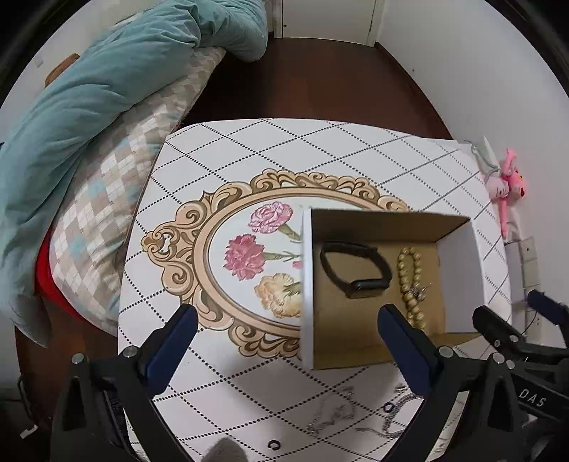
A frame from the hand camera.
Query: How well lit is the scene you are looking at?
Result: The tabletop is brightly and clearly lit, while the floor behind it is darker.
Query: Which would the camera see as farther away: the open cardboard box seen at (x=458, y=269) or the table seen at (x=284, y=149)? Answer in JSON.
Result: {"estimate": "table"}
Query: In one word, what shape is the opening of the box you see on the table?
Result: Rectangular
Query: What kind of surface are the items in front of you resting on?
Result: A table with a patterned floral covering
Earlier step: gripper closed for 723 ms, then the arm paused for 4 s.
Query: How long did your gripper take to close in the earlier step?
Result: 723 ms
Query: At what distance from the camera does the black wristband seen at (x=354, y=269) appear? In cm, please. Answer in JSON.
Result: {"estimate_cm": 21.6}
